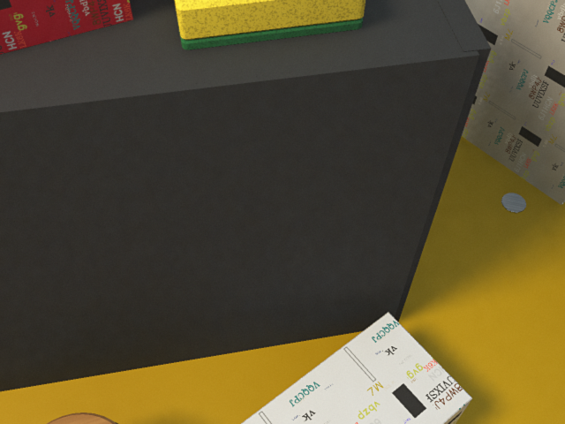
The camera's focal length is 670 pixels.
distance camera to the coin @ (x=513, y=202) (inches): 27.0
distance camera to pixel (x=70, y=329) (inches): 19.8
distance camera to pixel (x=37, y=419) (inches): 21.7
